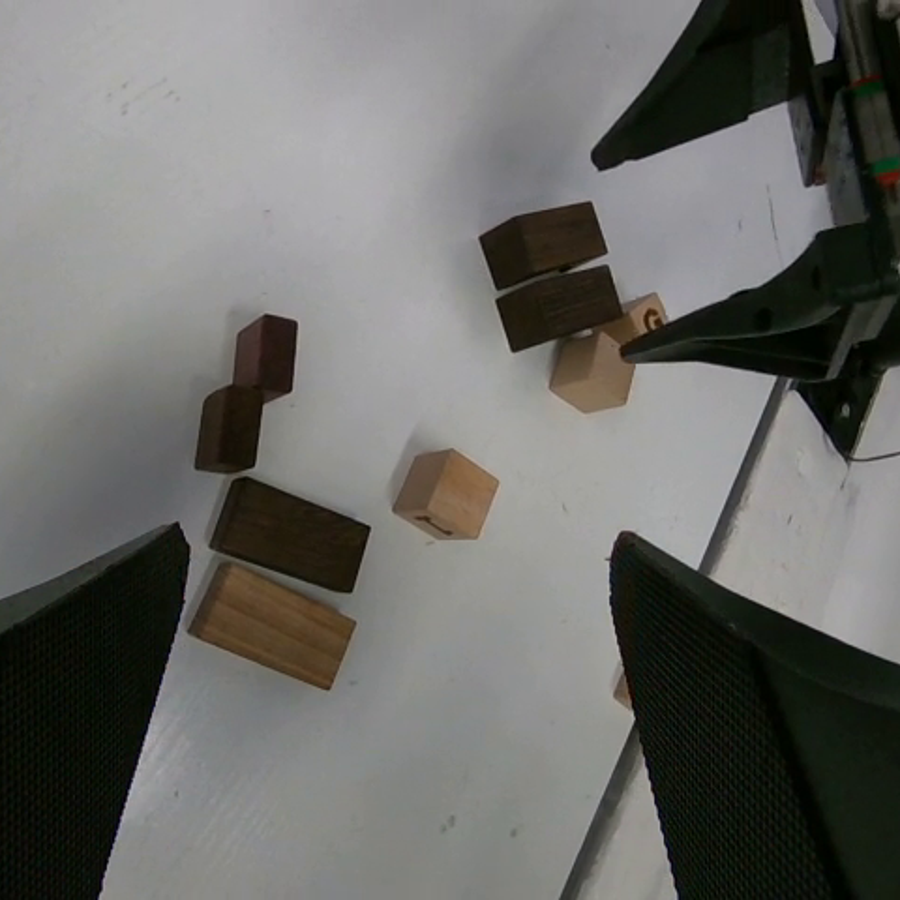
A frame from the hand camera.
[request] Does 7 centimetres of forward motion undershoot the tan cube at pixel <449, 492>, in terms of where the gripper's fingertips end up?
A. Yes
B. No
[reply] A. Yes
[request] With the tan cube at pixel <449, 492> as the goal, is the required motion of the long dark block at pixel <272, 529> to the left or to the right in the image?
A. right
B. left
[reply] A. right
